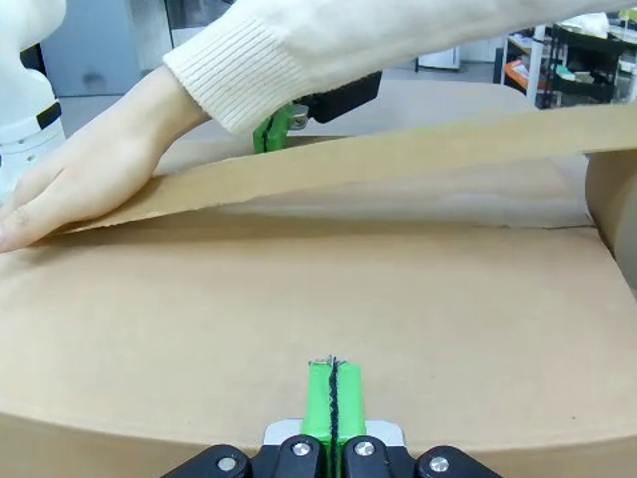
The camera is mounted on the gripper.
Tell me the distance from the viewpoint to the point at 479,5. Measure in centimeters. 23.1 cm
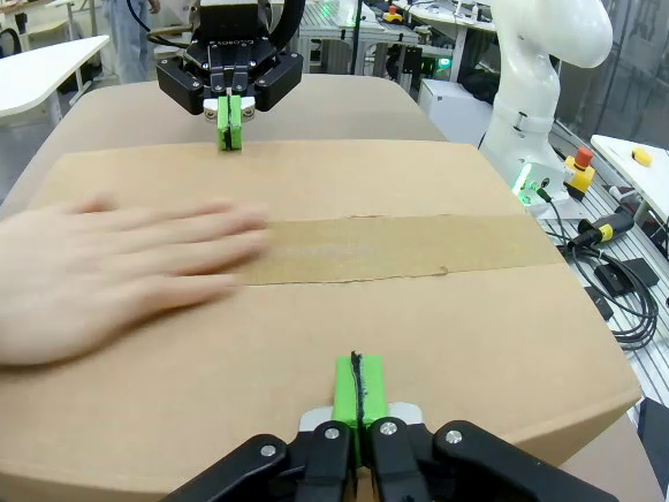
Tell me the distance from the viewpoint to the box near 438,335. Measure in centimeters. 18.7 cm
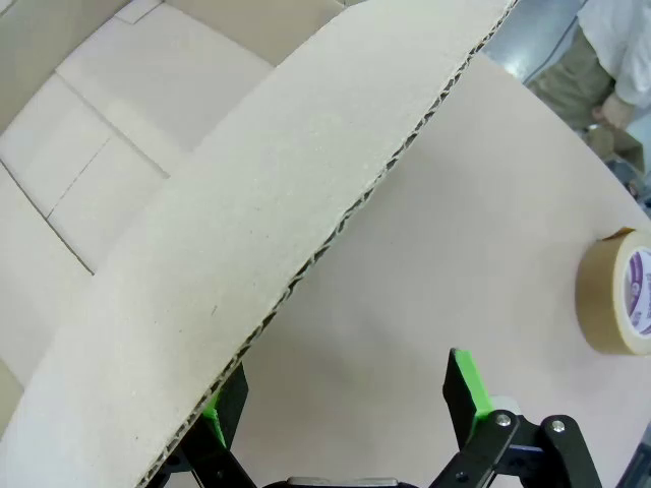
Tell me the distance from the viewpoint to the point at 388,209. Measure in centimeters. 26.6 cm
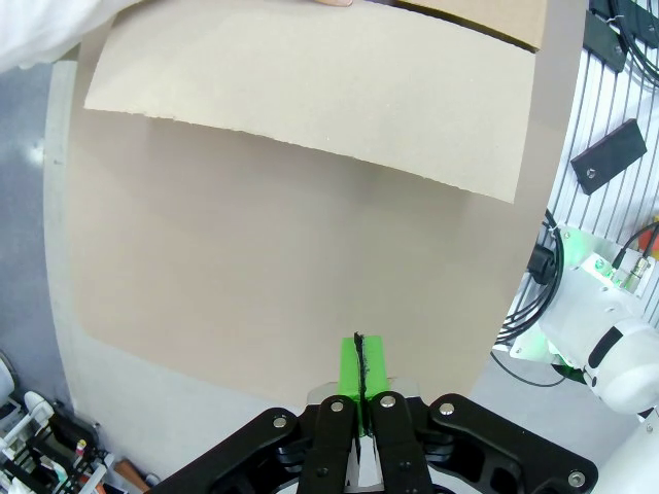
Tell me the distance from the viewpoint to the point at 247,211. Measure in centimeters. 40.4 cm
